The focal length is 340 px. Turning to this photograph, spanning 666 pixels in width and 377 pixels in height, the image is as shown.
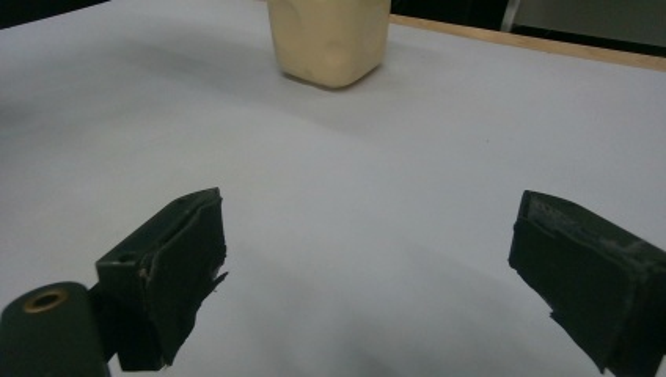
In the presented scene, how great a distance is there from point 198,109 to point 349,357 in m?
0.226

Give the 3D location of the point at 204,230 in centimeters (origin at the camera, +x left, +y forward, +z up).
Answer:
(3.0, 8.1, -1.0)

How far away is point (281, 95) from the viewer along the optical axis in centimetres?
28.9

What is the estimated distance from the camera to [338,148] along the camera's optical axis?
0.234 meters

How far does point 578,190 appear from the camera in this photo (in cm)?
19.7

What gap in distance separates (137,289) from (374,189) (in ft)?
0.512

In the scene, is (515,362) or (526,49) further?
(526,49)

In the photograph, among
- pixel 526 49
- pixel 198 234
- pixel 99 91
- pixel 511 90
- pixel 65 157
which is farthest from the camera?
pixel 526 49

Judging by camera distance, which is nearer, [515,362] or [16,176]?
[515,362]

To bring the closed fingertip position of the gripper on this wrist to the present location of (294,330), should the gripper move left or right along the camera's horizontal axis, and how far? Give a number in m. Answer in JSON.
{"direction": "left", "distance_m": 0.025}

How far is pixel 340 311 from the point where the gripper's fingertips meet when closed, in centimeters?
6.0

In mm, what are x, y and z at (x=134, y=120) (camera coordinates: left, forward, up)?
(157, 268, 54)

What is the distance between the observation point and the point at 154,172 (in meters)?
0.221

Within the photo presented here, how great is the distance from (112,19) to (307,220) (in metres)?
0.462

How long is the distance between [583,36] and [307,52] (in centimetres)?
161.1

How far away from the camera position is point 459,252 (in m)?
0.169

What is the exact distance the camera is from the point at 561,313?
7.6 centimetres

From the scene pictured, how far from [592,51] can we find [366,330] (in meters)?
0.425

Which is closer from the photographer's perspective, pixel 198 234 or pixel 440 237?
pixel 198 234

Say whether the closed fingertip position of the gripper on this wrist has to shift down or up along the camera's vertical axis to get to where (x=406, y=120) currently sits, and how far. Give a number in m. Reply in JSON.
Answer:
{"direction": "up", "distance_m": 0.057}

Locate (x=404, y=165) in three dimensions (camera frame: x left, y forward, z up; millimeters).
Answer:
(-46, 218, 14)

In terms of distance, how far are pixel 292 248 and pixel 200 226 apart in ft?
0.323

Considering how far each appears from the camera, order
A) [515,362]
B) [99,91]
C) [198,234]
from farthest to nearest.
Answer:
[99,91]
[515,362]
[198,234]

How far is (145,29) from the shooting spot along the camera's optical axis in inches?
16.73

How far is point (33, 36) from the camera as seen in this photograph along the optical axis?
16.37 inches

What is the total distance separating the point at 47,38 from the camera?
41.1cm

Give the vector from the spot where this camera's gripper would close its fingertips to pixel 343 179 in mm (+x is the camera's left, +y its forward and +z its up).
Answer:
(2, 97, 12)
